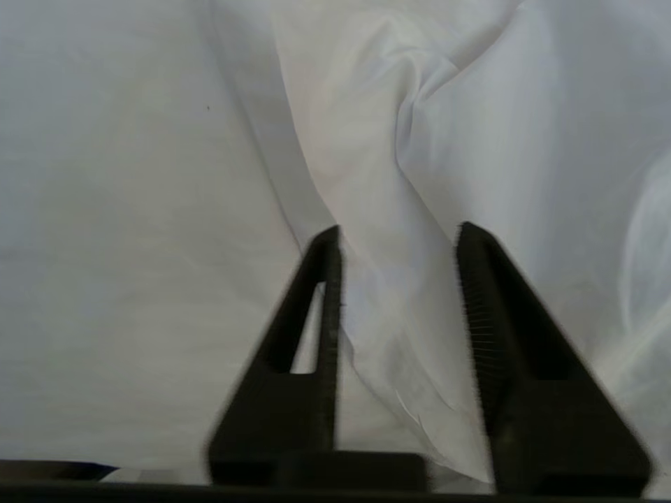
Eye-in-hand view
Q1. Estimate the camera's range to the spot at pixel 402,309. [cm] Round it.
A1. It's about 20 cm away.

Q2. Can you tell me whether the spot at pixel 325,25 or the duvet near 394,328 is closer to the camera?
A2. That would be the spot at pixel 325,25.

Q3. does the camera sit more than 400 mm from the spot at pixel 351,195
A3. No.

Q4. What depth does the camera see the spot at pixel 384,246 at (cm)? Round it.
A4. Maybe 19 cm.

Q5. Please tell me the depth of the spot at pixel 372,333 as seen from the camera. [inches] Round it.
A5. I'd estimate 8 in.

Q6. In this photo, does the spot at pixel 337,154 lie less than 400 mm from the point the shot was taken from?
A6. Yes.

